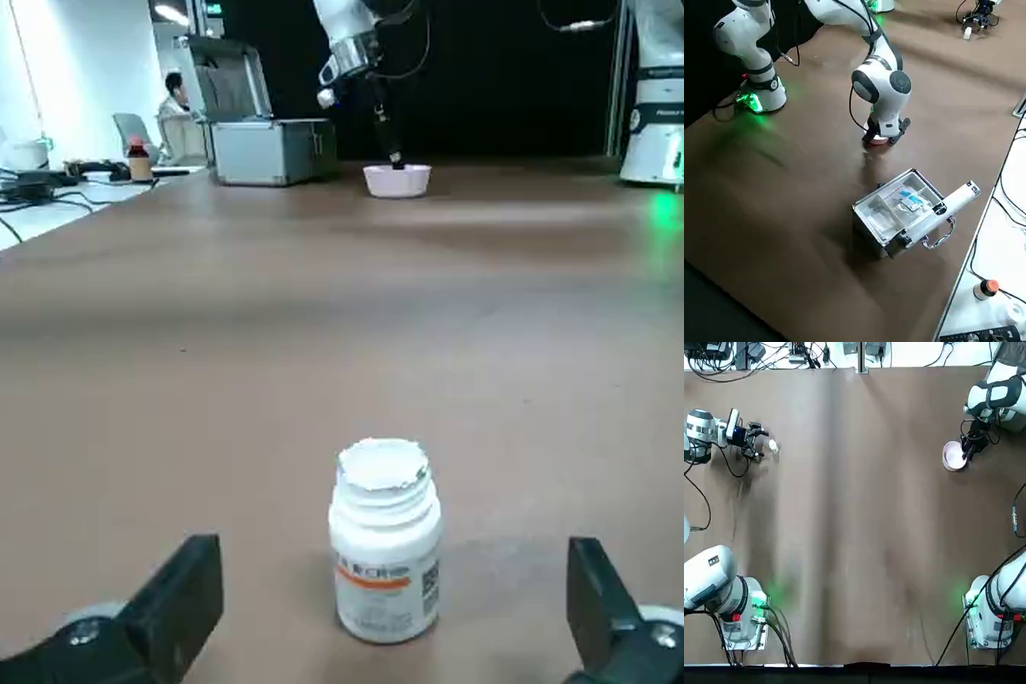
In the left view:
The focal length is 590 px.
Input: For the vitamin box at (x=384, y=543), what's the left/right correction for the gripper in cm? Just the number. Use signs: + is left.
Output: +0.4
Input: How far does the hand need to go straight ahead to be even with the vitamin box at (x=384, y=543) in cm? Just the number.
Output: 0.7
